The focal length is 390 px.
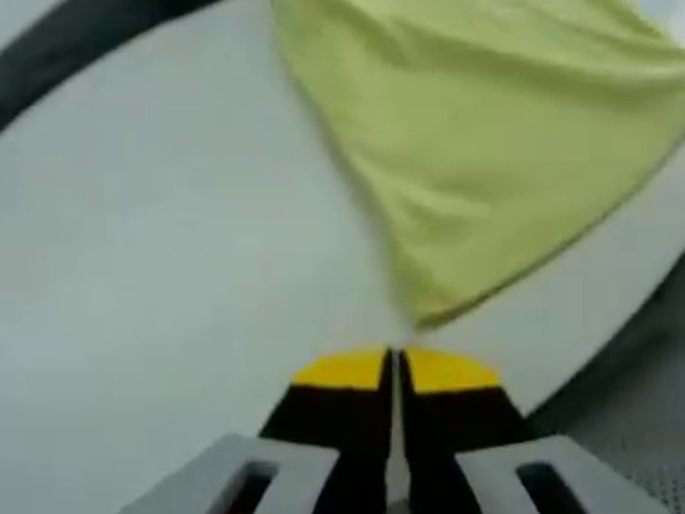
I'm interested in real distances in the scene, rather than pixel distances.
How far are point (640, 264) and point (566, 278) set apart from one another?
50 millimetres

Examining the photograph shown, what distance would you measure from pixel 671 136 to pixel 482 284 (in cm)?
19.3

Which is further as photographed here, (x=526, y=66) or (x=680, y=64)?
(x=680, y=64)

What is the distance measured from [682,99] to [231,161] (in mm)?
318

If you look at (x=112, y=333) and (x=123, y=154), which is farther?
(x=123, y=154)

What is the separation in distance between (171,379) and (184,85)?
0.14 meters

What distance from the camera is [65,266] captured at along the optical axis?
0.14 meters

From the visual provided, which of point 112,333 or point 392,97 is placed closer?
point 112,333

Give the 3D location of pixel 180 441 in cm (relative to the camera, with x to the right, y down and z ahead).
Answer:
(-6.0, 6.9, 12.2)

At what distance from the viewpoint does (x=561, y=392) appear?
13.4 centimetres

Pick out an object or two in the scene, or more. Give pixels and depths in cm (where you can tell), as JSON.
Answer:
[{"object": "white table", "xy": [121, 267], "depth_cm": 14.2}, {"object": "yellow garment", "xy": [488, 85], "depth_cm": 18.5}, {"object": "dark grey sleeve", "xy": [65, 48]}]

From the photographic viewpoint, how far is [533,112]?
0.18 m

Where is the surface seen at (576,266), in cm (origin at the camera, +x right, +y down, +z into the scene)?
(10.3, 0.8, 15.3)

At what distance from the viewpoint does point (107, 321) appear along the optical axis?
5.30 inches

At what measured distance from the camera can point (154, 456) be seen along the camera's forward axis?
4.68 inches

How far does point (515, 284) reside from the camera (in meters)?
0.15

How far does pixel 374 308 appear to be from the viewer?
0.472 ft

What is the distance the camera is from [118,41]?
0.19 metres
